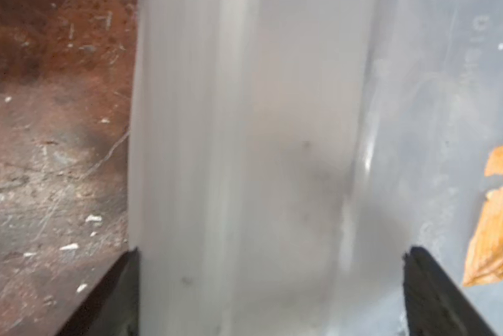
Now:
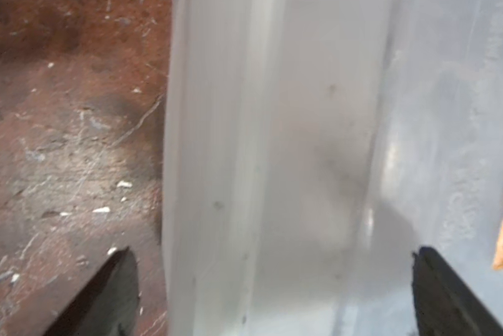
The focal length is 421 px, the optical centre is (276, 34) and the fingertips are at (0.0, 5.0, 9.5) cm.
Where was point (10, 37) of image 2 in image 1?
out of view
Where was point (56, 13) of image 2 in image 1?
[13, 43]
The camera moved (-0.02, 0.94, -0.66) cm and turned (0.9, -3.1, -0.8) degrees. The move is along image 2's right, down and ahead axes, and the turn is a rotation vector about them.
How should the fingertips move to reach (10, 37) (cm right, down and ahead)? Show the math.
Same point in image 1: out of view, so can't triangulate
Estimated depth ≈ 12.4 cm
Right of the camera = (x − centre x) × depth / focal length = (10 − 276) × 12.4 / 421 = -7.8 cm
Down from the camera = (y − centre y) × depth / focal length = (37 − 34) × 12.4 / 421 = 0.1 cm
Offset = (right, down, depth) − fingertips = (-7.8, 0.1, 12.4) − (0.0, 5.0, 9.5) = (-7.8, -4.9, 2.9) cm
Between the fingers? no
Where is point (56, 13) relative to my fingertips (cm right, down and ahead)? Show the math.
Same point in image 1: (13, 43)
Lens distortion: small
Corrected for the turn = (13, 43) rotated by (-0.9, 3.1, 0.8) degrees = (43, 46)
Parallax in y = 46 − 13 = 33 px
Pixels from centre = 46 − 34 = 12 px
Depth = (focal length × move down − pixels from centre × move ahead) / parallax = (421 × 0.94 − 12 × (-0.66)) / 33 = (395.74 − (-7.92)) / 33 = 403.66 / 33 = 12.2 cm
Right of the camera = (x − centre x) × depth / focal length = (56 − 276) × 12.2 / 421 = -6.4 cm
Down from the camera = (y − centre y) × depth / focal length = (13 − 34) × 12.2 / 421 = -0.6 cm
Offset = (right, down, depth) − fingertips = (-6.4, -0.6, 12.2) − (0.0, 5.0, 9.5) = (-6.4, -5.6, 2.7) cm
Between the fingers? no
